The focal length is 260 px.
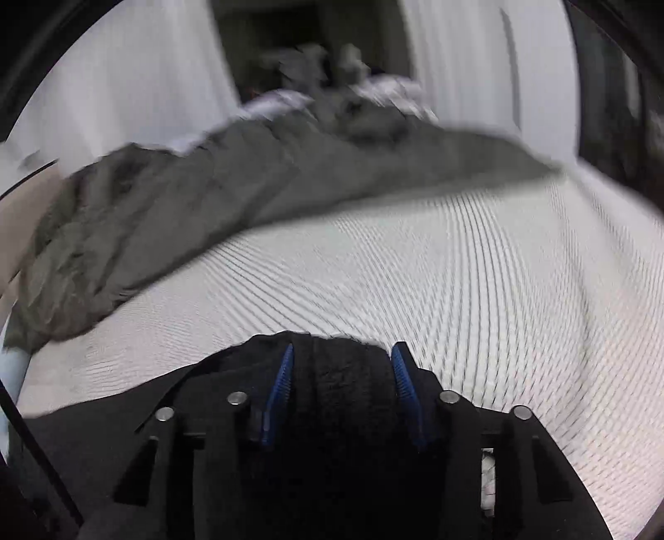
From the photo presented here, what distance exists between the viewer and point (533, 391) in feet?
0.40

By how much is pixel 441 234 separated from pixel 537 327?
0.500 ft

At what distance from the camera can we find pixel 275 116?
1.633ft

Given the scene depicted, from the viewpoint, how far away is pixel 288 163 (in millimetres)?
396

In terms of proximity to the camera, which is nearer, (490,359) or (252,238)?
(490,359)

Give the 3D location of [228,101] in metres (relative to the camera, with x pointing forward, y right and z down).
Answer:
(1.088, -0.654, -1.046)

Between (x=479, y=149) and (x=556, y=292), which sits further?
(x=479, y=149)

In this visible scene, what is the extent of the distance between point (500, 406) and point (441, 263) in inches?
5.91

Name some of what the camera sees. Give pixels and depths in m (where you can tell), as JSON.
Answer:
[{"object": "pants", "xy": [345, 386]}, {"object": "crumpled grey duvet", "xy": [187, 200], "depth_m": 0.397}]

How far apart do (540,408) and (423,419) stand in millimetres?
121

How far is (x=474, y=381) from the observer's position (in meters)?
0.15

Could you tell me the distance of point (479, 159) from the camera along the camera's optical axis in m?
0.33

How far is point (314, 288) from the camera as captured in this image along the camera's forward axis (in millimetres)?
255

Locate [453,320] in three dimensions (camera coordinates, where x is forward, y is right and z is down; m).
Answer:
(0.188, 0.089, 0.030)

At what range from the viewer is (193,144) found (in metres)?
0.53

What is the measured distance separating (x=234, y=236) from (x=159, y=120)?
149.9 centimetres

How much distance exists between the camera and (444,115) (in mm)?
1294

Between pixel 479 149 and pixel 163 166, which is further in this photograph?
pixel 163 166
